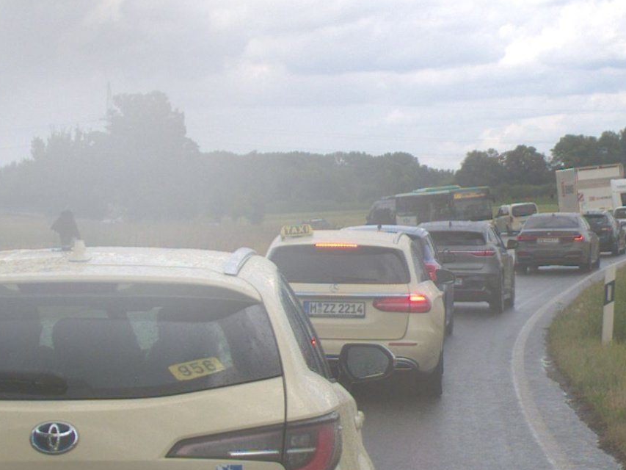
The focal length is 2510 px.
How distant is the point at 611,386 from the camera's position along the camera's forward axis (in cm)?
2232

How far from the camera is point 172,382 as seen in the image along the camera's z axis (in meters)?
7.42

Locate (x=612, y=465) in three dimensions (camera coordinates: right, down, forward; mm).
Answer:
(1907, 1456, 15987)

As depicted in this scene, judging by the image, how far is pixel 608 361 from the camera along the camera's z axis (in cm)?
2479

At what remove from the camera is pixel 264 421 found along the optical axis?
6.68 metres

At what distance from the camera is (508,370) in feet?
85.3

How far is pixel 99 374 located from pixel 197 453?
3.04 feet

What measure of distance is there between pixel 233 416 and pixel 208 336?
67 centimetres

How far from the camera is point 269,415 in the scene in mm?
6708

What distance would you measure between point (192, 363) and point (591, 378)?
17649 mm

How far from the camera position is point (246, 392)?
6.65 m

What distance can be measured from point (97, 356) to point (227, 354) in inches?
17.7

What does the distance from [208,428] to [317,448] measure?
297mm

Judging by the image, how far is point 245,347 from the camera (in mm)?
6641

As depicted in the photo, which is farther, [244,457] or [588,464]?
[588,464]

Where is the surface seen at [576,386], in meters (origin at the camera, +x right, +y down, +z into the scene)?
(2.48, 1.42, 23.64)

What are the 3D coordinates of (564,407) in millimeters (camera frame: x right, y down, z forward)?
(2087, 1420, 20825)

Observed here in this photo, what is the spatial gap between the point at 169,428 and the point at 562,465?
9743mm

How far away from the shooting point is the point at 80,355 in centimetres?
724
